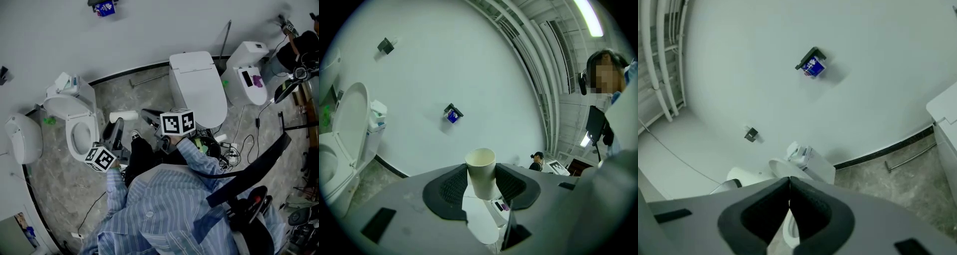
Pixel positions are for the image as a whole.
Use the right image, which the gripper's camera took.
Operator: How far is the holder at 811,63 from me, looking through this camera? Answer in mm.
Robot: The camera is 559 millimeters from the holder at 811,63.
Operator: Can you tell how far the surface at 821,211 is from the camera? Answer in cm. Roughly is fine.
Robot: Approximately 7 centimeters.
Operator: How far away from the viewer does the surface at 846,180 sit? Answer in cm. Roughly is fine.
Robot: Its depth is about 106 centimeters.
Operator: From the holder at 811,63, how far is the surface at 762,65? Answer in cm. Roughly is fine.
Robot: About 43 centimeters.
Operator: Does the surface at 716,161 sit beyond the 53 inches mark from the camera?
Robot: yes
